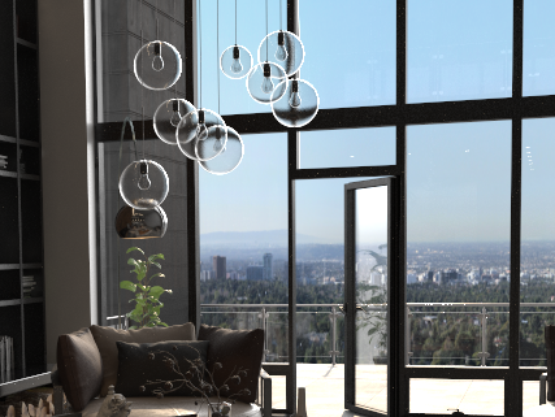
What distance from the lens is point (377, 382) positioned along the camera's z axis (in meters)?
9.53

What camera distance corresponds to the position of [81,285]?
378 inches

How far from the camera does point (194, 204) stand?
31.4 feet

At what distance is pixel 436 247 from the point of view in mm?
9224

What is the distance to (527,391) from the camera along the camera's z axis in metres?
9.01

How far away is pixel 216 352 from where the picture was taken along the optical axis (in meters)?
7.74

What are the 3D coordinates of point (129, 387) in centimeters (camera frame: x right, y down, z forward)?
(-100, 122, 764)

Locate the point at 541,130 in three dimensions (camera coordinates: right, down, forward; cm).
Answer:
(197, -56, 909)

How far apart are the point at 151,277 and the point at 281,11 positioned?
243cm

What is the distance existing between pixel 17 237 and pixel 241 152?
13.4 ft

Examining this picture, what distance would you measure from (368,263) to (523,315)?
1354 millimetres

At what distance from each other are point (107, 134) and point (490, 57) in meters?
3.14

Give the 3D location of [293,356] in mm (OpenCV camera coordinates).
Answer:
(131, 1211, 9335)

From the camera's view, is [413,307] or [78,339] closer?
[78,339]

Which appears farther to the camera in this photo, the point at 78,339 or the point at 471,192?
the point at 471,192

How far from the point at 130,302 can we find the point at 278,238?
1409 mm

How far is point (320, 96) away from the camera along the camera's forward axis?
31.1 feet

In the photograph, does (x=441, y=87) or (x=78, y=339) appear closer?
(x=78, y=339)

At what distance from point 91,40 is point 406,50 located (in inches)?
103

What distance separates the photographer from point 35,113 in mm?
9689

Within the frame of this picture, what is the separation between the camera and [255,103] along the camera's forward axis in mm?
9585
